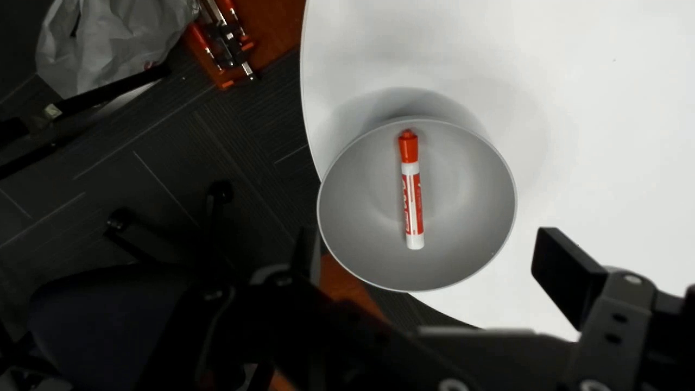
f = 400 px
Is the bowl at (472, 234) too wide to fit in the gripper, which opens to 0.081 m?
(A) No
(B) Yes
B

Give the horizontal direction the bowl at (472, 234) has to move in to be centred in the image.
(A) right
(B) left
B

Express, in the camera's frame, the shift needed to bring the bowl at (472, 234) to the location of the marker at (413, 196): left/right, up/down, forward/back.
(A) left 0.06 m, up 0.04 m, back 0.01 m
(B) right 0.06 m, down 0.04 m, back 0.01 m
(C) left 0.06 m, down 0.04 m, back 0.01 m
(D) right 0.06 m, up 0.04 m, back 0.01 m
A

